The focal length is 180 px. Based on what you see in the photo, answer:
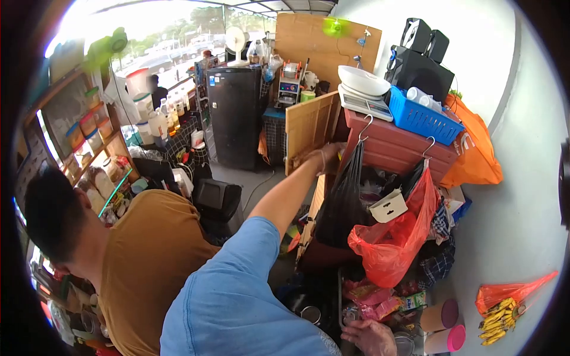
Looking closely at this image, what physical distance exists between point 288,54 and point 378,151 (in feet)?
6.13

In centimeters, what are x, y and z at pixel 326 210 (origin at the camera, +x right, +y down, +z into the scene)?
(9.3, 7.7, 52.1)

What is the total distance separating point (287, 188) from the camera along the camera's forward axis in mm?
450

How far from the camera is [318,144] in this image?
743mm

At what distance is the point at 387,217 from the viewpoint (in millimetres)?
423

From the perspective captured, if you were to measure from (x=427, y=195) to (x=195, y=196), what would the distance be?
1400mm

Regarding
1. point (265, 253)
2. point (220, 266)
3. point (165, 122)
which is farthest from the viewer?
point (165, 122)

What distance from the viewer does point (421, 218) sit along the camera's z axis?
38.7cm

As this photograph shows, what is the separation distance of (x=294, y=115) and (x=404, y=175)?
0.37 meters

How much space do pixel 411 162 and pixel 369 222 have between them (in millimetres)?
216

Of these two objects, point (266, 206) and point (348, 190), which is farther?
point (348, 190)

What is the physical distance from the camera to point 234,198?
1.35 metres

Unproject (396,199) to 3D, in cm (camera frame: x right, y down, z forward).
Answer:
(27.8, 4.3, 44.2)

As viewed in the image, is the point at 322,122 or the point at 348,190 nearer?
the point at 348,190

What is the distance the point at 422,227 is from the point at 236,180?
2.27m

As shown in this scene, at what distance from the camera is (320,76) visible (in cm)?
189.8

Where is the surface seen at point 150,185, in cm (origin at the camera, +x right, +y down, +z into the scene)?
(-80.4, 1.0, 78.7)

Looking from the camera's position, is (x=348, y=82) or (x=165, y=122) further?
(x=165, y=122)

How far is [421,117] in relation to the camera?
379 mm

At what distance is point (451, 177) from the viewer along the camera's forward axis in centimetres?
51.5

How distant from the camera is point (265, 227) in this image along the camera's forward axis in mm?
361

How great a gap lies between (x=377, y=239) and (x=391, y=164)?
218 mm

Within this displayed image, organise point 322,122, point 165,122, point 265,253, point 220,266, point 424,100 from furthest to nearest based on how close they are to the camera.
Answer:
point 165,122, point 322,122, point 424,100, point 265,253, point 220,266
